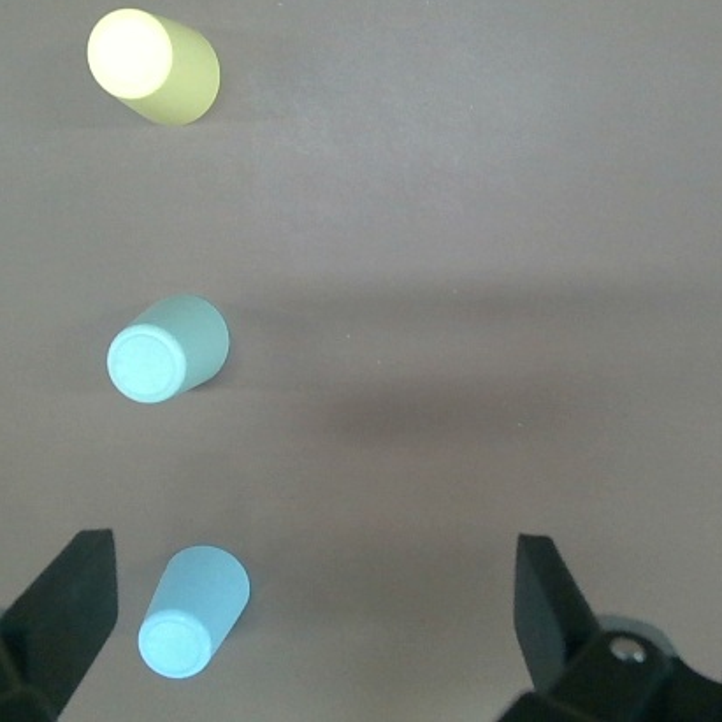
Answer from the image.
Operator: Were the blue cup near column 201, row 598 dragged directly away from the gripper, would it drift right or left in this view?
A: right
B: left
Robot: B
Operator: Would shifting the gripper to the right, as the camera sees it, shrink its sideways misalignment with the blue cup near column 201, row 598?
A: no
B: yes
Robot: A
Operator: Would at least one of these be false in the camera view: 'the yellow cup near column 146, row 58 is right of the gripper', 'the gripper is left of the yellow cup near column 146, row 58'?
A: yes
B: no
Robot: A
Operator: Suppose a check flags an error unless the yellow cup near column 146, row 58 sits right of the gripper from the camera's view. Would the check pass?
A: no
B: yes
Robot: A
